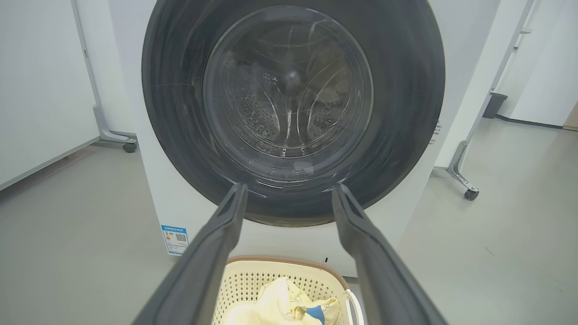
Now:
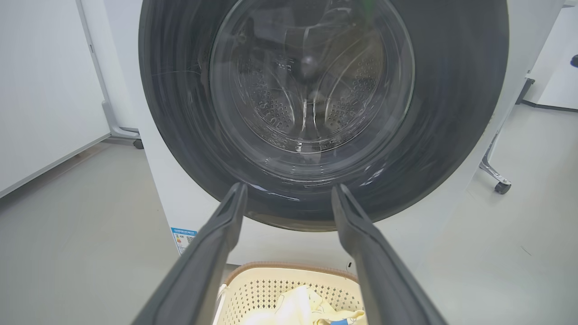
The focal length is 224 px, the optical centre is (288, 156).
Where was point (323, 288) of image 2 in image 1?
[301, 280]
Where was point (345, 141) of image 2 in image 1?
[322, 147]
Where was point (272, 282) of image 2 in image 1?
[254, 275]
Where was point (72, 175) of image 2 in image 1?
[60, 177]
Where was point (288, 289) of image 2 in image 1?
[269, 281]
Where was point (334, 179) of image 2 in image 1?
[308, 180]
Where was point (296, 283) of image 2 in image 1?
[277, 276]
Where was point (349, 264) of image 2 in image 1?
[326, 259]
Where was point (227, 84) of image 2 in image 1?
[218, 95]
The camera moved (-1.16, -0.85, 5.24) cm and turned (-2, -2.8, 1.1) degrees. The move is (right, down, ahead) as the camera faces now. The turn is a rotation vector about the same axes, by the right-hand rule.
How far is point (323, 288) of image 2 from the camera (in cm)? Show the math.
Same point in image 1: (301, 280)
Lens distortion: small
Without the rotation = (301, 280) rotated by (2, 2.8, -1.1) degrees = (314, 270)
Shift in y = 270 - 288 = -18 px
Pixels from centre = 270 - 156 = 114 px
Depth = (focal length * move down - pixels from centre * move ahead) / shift = (224 * (-0.85) - 114 * 5.24) / (-18) = (-190.4 - 597.36) / (-18) = -787.76 / (-18) = 43.8 cm
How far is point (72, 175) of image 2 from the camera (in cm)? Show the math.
Same point in image 1: (60, 177)
Lens distortion: too large to triangulate
Depth by eye ~ 86.3 cm
